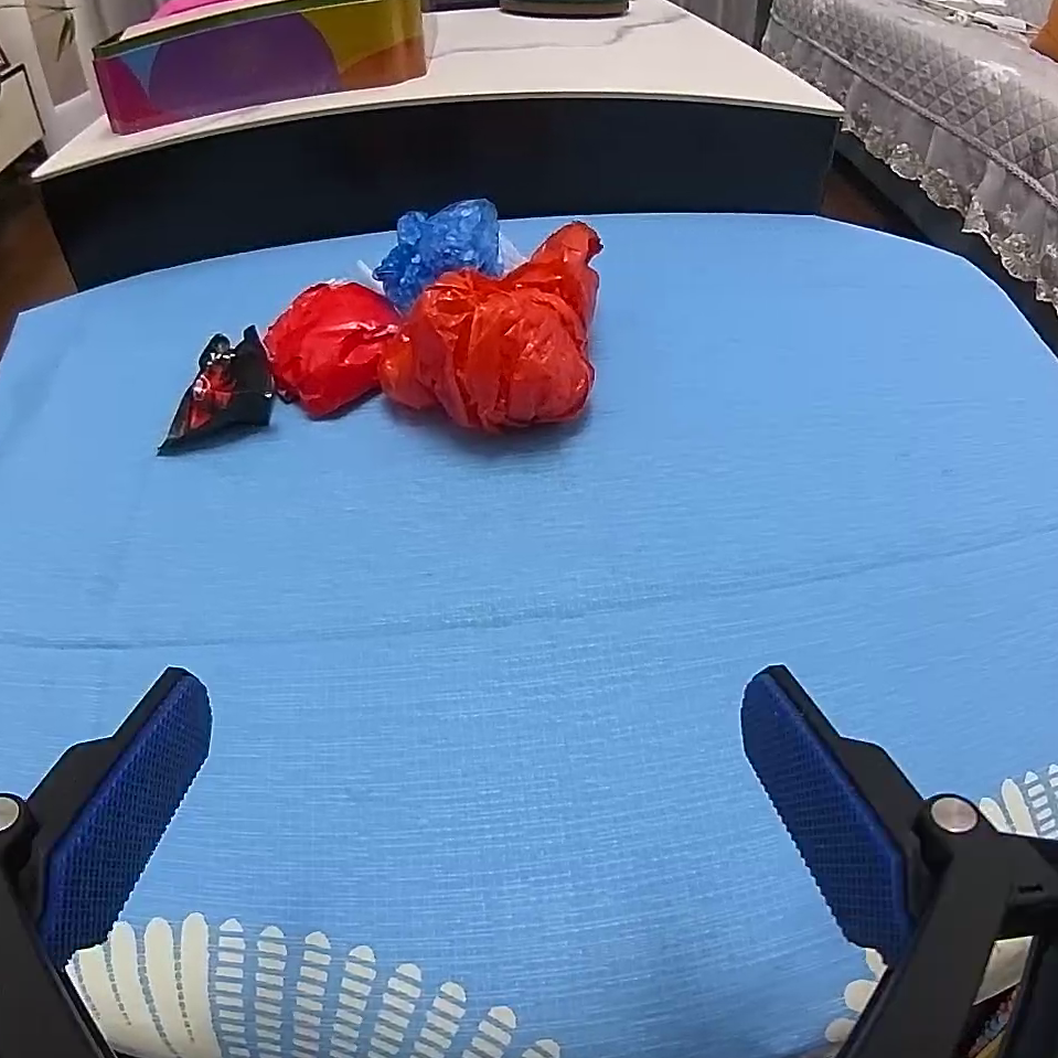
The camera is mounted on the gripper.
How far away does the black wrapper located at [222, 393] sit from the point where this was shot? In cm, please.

The depth is 31.8 centimetres.

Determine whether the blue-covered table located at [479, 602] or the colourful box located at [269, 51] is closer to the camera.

Pretty sure it's the blue-covered table.

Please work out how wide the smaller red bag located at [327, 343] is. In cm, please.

Close to 7.3 centimetres.

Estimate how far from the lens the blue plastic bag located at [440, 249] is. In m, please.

Its depth is about 0.328 metres.

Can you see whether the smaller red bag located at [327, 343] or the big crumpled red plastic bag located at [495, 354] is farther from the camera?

Probably the smaller red bag.

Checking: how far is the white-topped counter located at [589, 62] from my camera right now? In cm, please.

About 43.1 centimetres from the camera.

